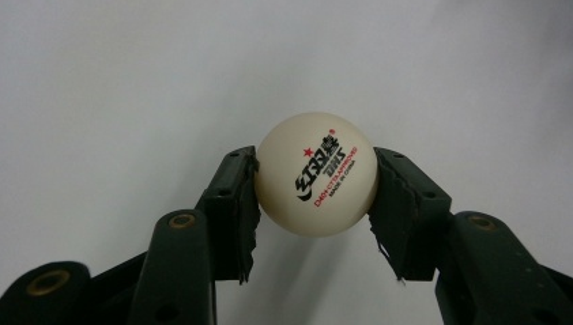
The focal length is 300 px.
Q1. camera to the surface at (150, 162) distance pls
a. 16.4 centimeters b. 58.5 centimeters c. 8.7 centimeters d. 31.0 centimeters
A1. a. 16.4 centimeters

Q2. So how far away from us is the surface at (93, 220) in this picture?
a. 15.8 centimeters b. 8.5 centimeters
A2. a. 15.8 centimeters

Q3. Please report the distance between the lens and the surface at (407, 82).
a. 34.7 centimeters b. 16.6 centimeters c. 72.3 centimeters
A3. b. 16.6 centimeters

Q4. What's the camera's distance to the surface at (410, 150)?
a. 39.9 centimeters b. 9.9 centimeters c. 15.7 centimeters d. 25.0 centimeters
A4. c. 15.7 centimeters

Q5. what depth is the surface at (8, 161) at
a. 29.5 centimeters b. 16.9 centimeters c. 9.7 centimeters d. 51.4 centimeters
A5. b. 16.9 centimeters

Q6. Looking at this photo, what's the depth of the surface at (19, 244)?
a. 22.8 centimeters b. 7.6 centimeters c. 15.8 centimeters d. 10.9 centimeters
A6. c. 15.8 centimeters

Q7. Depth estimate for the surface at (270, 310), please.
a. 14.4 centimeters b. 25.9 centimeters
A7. a. 14.4 centimeters

